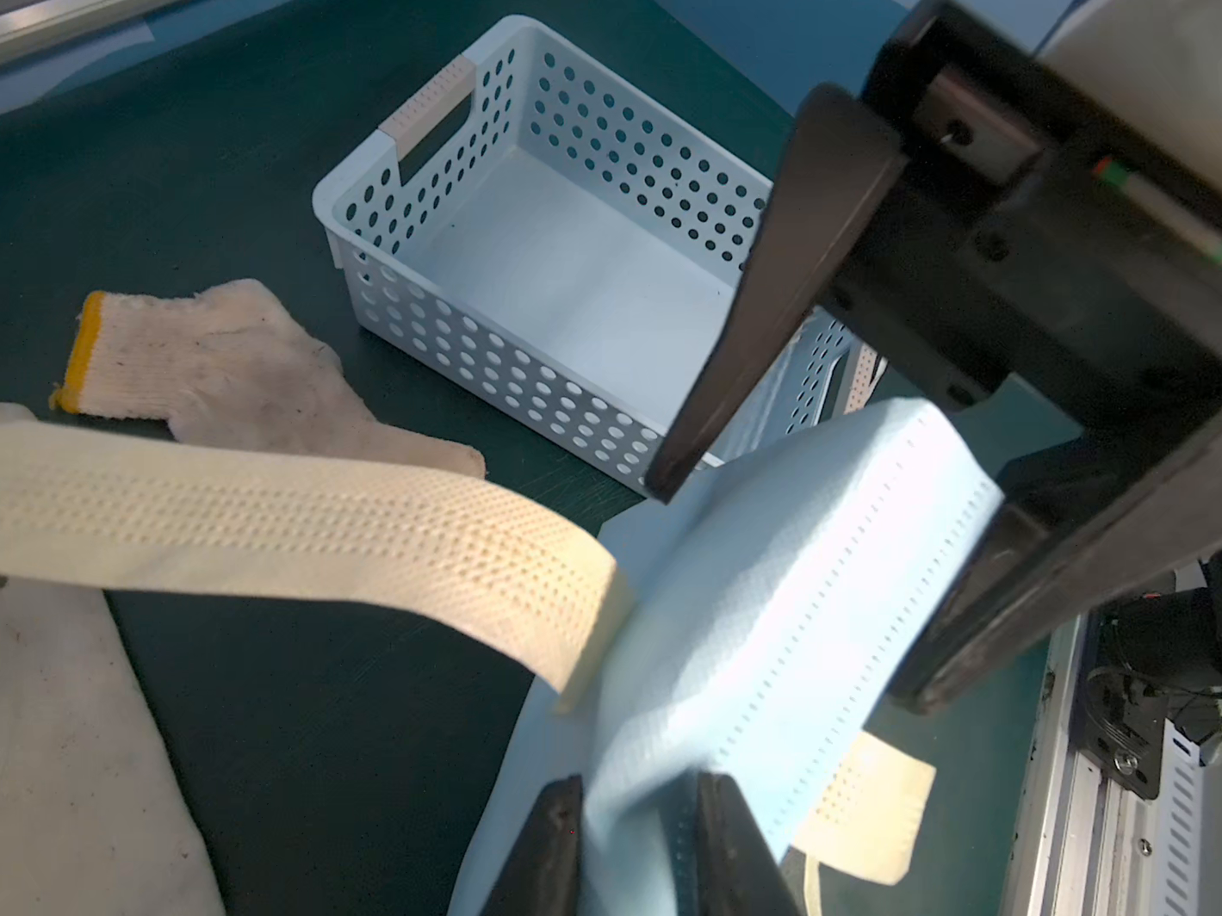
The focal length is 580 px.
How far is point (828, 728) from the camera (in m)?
0.088
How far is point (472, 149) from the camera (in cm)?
36.8
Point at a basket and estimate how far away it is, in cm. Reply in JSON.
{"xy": [550, 255], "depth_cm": 39.8}
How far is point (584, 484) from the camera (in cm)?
34.6
